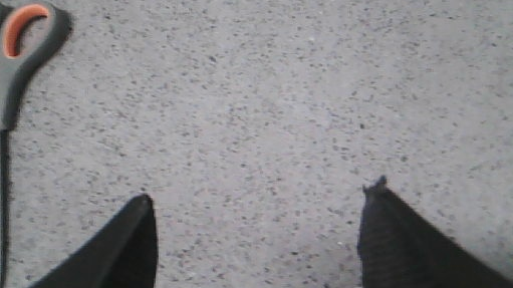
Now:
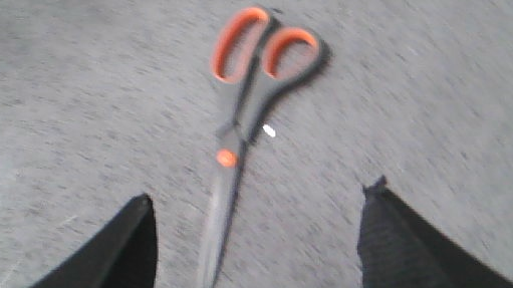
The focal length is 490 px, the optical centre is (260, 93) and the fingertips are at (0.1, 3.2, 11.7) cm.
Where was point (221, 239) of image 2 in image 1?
[1, 230]
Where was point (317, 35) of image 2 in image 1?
[51, 6]
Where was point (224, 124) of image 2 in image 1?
out of view
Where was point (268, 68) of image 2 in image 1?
[8, 52]
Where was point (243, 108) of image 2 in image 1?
out of view
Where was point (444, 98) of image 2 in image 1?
[183, 19]
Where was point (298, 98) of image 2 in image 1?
[50, 69]
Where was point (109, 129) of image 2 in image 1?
out of view
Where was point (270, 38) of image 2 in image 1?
[3, 24]
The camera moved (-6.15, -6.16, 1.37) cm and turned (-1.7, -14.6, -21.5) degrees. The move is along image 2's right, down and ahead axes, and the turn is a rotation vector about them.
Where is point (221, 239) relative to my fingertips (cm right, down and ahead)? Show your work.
In image 1: (1, 230)
Lens distortion: small
Without the rotation = (1, 230) rotated by (1.7, 14.6, 21.5) degrees = (118, 130)
Shift in y = 130 - 239 = -109 px
Pixels from centre = 130 - 93 = 37 px
Depth = (focal length · move down - pixels from centre · move ahead) / shift = (490 · (-6.16) - 37 · 1.37) / (-109) = (-3018.4 - 50.69) / (-109) = -3069.09 / (-109) = 28.2 cm
Right of the camera = (x - centre x) · depth / focal length = (221 - 260) · 28.2 / 490 = -2.2 cm
Down from the camera = (y - centre y) · depth / focal length = (239 - 93) · 28.2 / 490 = 8.4 cm
Offset = (right, down, depth) - fingertips = (-2.2, 8.4, 28.2) - (0.1, 3.2, 11.7) = (-2.3, 5.2, 16.5) cm
Between the fingers? no
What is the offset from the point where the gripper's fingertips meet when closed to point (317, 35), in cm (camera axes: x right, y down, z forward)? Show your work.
In image 1: (51, 6)
Lens distortion: small
Without the rotation = (51, 6) rotated by (1.7, 14.6, 21.5) degrees = (228, -47)
Shift in x = 228 - 317 = -89 px
Pixels from centre = 228 - 260 = -32 px
Depth = (focal length · move right - pixels from centre · move ahead) / shift = (490 · (-6.15) - (-32) · 1.37) / (-89) = (-3013.5 - (-43.84)) / (-89) = -2969.66 / (-89) = 33.4 cm
Right of the camera = (x - centre x) · depth / focal length = (317 - 260) · 33.4 / 490 = 3.9 cm
Down from the camera = (y - centre y) · depth / focal length = (35 - 93) · 33.4 / 490 = -4.0 cm
Offset = (right, down, depth) - fingertips = (3.9, -4.0, 33.4) - (0.1, 3.2, 11.7) = (3.8, -7.2, 21.7) cm
Between the fingers? no
